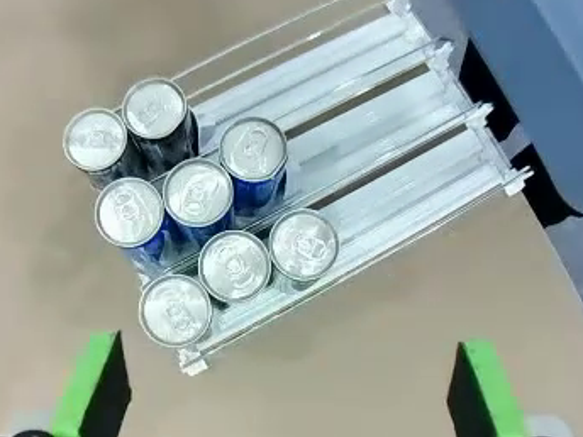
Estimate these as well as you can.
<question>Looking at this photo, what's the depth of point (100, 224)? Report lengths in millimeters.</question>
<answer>about 429 millimeters</answer>
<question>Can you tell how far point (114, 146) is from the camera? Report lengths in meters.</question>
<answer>about 0.458 meters</answer>
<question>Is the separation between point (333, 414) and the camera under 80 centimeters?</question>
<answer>yes</answer>
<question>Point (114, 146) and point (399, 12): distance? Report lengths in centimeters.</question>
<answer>about 34.7 centimeters</answer>
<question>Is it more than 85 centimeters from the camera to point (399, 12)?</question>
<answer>no</answer>
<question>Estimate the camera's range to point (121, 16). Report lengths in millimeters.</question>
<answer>about 616 millimeters</answer>
